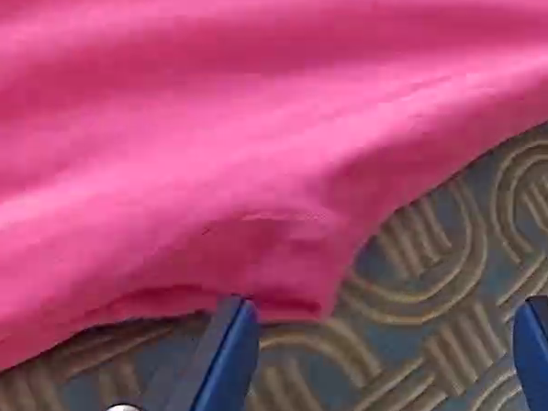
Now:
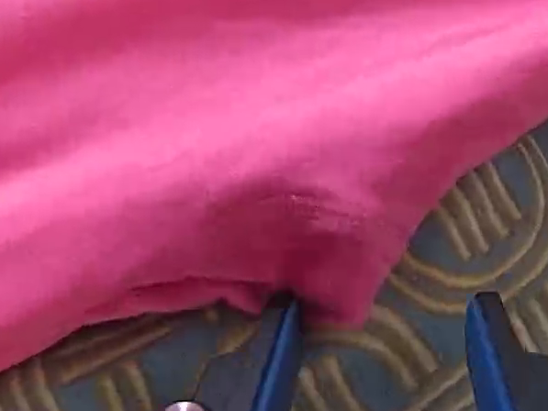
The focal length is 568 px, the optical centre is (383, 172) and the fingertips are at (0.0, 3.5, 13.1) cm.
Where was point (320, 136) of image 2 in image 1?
[288, 177]
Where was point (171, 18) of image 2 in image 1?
[154, 67]
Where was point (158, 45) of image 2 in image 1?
[143, 89]
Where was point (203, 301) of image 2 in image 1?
[188, 313]
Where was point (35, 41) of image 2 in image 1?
[34, 81]
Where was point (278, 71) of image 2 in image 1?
[249, 114]
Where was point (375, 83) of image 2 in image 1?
[332, 134]
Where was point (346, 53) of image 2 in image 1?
[308, 109]
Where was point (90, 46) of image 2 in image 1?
[83, 87]
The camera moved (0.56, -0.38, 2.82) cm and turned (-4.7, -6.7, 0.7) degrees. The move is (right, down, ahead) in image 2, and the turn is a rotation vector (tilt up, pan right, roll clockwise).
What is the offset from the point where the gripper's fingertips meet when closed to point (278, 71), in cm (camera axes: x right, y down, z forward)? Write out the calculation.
In image 1: (249, 114)
Lens distortion: small
Corrected for the turn = (249, 114) rotated by (4.7, 6.7, -0.7) degrees = (315, 69)
Parallax in x = 315 - 278 = 37 px
Pixels from centre = 315 - 383 = -68 px
Depth = (focal length * move right - pixels from centre * move ahead) / parallax = (568 * 0.56 - (-68) * 2.82) / 37 = (318.08 - (-191.76)) / 37 = 509.84 / 37 = 13.8 cm
Right of the camera = (x - centre x) * depth / focal length = (278 - 383) * 13.8 / 568 = -2.6 cm
Down from the camera = (y - centre y) * depth / focal length = (71 - 172) * 13.8 / 568 = -2.5 cm
Offset = (right, down, depth) - fingertips = (-2.6, -2.5, 13.8) - (0.0, 3.5, 13.1) = (-2.6, -6.0, 0.7) cm
Between the fingers? no
